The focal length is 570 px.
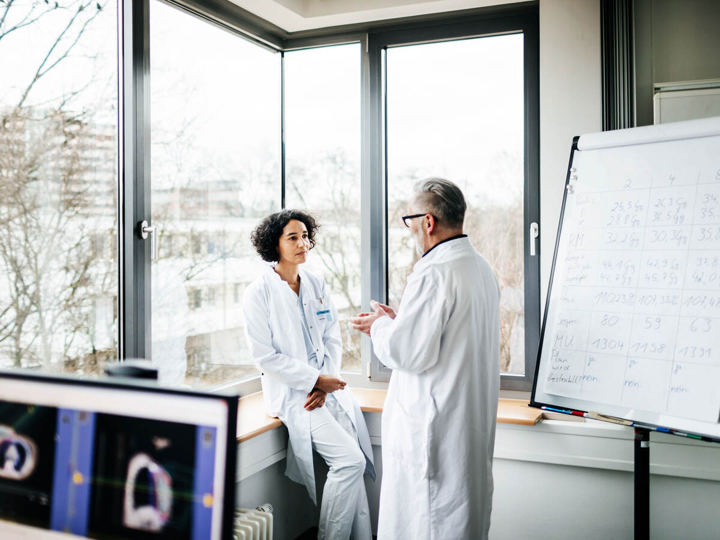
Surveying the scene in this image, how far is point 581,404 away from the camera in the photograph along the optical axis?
6.82ft

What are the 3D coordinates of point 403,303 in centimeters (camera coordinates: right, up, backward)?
(16, -12, -208)

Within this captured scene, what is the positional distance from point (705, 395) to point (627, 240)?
595mm

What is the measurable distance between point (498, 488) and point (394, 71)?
2.34 meters

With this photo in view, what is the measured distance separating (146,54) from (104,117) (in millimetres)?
387

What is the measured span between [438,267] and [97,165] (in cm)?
143

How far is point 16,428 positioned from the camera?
35.7 inches

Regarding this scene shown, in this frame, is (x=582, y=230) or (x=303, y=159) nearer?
(x=582, y=230)

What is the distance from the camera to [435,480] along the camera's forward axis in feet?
6.70

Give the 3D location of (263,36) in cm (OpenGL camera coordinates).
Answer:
(-56, 136, -333)

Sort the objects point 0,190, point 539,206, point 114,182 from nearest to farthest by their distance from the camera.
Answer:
point 0,190, point 114,182, point 539,206

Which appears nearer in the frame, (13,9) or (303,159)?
(13,9)

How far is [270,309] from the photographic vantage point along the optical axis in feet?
8.65

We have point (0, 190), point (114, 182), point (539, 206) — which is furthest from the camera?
point (539, 206)

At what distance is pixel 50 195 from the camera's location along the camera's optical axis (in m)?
2.08

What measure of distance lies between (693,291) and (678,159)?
0.49 meters

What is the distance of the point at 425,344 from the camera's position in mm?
2004

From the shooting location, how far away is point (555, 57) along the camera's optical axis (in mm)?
2832

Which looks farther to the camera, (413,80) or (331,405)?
(413,80)

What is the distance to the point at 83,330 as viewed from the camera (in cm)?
224

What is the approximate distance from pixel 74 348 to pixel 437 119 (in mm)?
2200

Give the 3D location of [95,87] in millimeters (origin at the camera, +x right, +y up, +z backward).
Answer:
(-1060, 733, -2289)

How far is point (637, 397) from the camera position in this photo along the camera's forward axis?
76.0 inches
